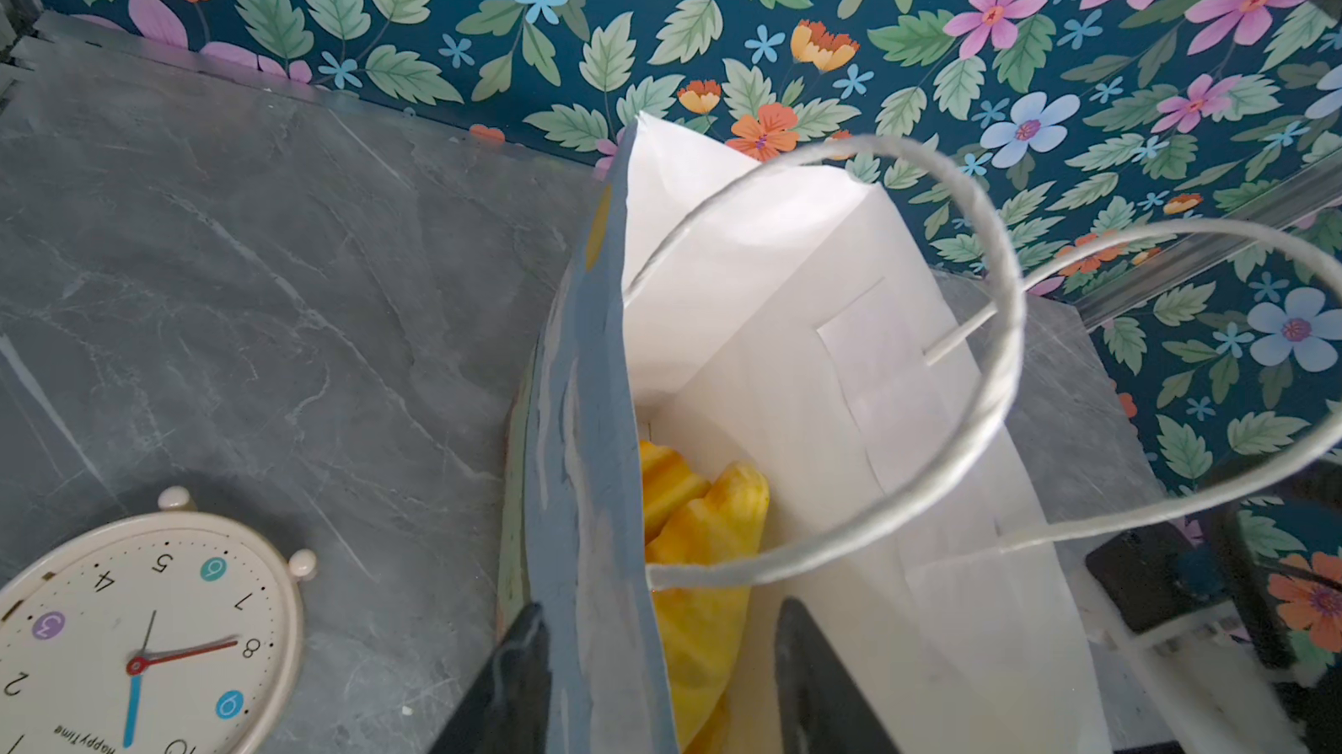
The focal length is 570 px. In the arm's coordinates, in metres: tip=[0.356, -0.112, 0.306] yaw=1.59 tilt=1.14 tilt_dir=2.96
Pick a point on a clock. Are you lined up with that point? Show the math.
Clock: at (117, 674)
Going straight down, the gripper lands at: (450, 721)
Error right in the picture ≈ -0.147 m
Error up in the picture ≈ 0.014 m
Picture right, in the arm's axes = (cos(yaw), sin(yaw)) = (cos(1.59), sin(1.59)) = (-0.019, 1.000)
Picture up, in the arm's axes = (-sin(yaw), cos(yaw)) = (-1.000, -0.019)
Move = error right * picture right + error up * picture up = -0.147 * (-0.019, 1.000) + 0.014 * (-1.000, -0.019) = (-0.011, -0.147) m
New position = tip + move = (0.356, -0.112) + (-0.011, -0.147) = (0.345, -0.259) m
Distance to move = sqrt((-0.011)^2 + (-0.147)^2) = 0.147 m
Lined up (within 0.02 m)? 0.147 >= 0.02, so no
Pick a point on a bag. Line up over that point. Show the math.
Bag: at (758, 358)
Going straight down, the gripper lands at: (450, 721)
Error right in the picture ≈ 0.107 m
Error up in the picture ≈ 0.143 m
Picture right, in the arm's axes = (cos(yaw), sin(yaw)) = (cos(1.59), sin(1.59)) = (-0.019, 1.000)
Picture up, in the arm's axes = (-sin(yaw), cos(yaw)) = (-1.000, -0.019)
Move = error right * picture right + error up * picture up = 0.107 * (-0.019, 1.000) + 0.143 * (-1.000, -0.019) = (-0.145, 0.104) m
New position = tip + move = (0.356, -0.112) + (-0.145, 0.104) = (0.211, -0.008) m
Distance to move = sqrt((-0.145)^2 + 0.104^2) = 0.178 m
Lined up to begin with (within 0.02 m)? 0.178 >= 0.02, so no
